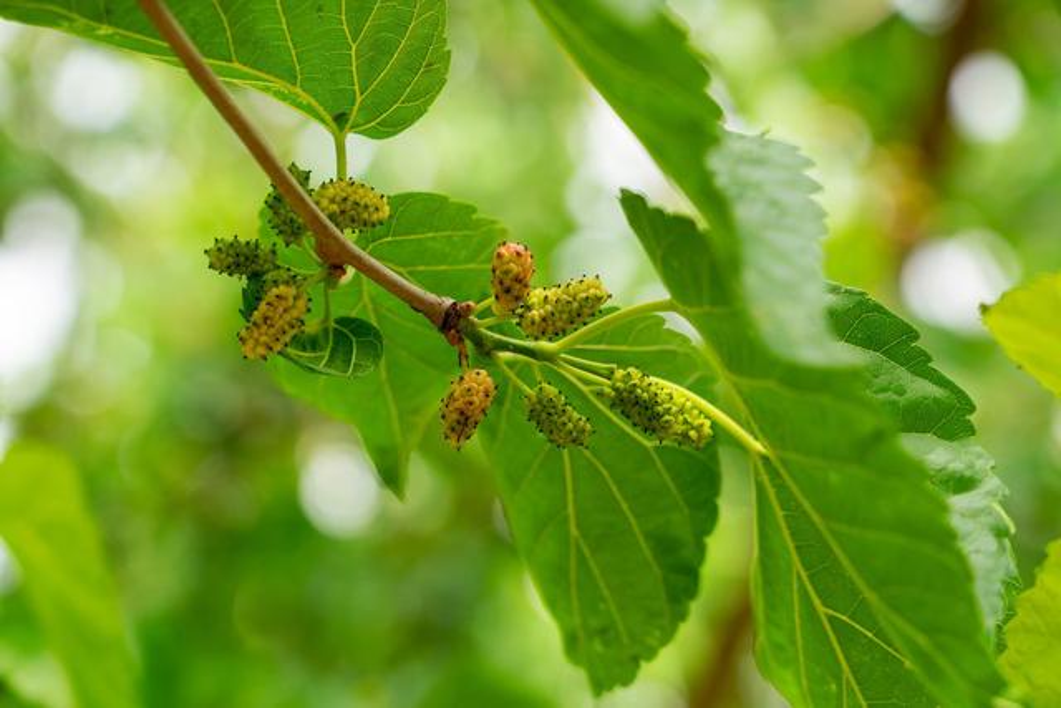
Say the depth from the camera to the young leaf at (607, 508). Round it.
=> around 14 in
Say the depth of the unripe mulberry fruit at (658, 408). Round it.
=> around 12 in
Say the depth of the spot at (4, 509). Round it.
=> around 18 in
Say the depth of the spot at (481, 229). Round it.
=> around 13 in
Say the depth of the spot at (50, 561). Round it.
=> around 18 in
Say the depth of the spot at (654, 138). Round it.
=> around 10 in
